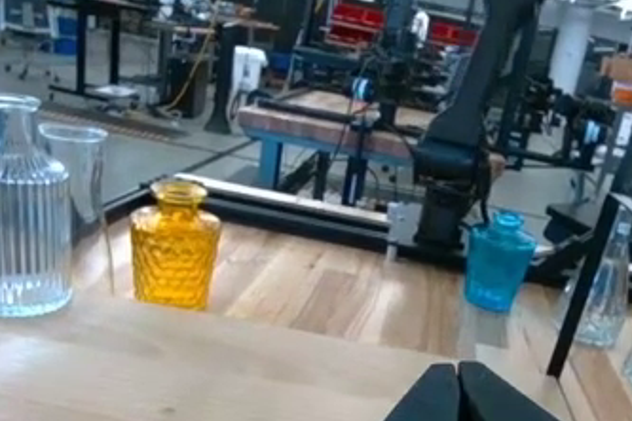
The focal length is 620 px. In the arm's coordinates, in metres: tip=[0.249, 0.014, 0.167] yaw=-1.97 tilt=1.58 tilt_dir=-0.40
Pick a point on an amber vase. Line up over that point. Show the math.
Amber vase: pixel (177, 230)
Spot straight below the gripper: below the image
Error right in the image ≈ -0.182 m
Error up in the image ≈ 0.389 m
Image right, in the arm's axes = (cos(yaw), sin(yaw)) = (cos(-1.97), sin(-1.97)) = (-0.389, -0.921)
Image up, in the arm's axes = (-sin(yaw), cos(yaw)) = (0.921, -0.389)
Move = error right × image right + error up × image up = -0.182 × (-0.389, -0.921) + 0.389 × (0.921, -0.389) = (0.429, 0.016) m
Target = tip + move = (0.249, 0.014) + (0.429, 0.016) = (0.678, 0.030) m
Length of the move = √(0.429² + 0.016²) = 0.429 m
Already lined up (within 0.02 m)? 0.429 ≥ 0.02, so no
